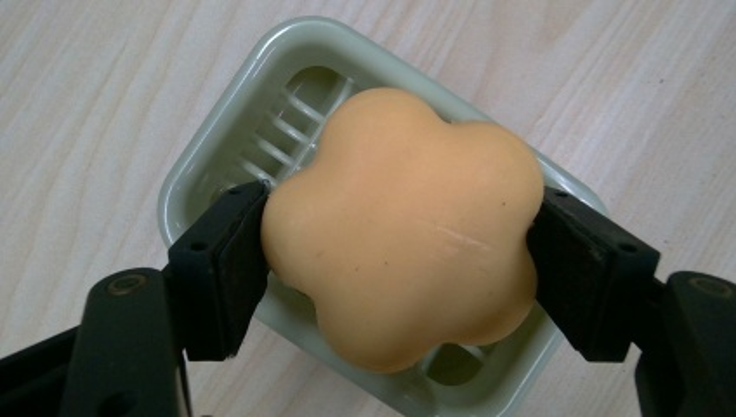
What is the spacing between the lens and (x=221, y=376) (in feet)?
0.454

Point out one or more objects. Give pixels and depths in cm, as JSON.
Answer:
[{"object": "pale green slotted soap dish", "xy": [259, 113], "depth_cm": 12.0}]

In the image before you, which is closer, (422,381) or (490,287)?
(490,287)

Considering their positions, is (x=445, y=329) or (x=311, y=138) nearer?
(x=445, y=329)

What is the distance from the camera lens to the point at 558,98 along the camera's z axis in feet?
0.461

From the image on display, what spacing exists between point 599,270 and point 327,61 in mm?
95

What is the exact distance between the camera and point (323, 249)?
78 mm

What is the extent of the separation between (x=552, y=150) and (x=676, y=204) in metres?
0.051

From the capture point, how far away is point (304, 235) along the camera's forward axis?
7.9 cm

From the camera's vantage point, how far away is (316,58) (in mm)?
119

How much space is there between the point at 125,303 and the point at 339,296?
3.8cm

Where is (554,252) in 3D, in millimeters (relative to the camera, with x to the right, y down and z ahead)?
(41, 10, 83)

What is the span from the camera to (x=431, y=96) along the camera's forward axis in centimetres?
11.4

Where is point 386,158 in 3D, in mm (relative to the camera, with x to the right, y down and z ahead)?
(4, -11, 80)

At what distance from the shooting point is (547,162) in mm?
105

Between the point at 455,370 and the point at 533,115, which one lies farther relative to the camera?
the point at 533,115

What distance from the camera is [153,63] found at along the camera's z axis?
0.462 feet

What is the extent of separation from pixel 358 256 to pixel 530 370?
0.068 metres
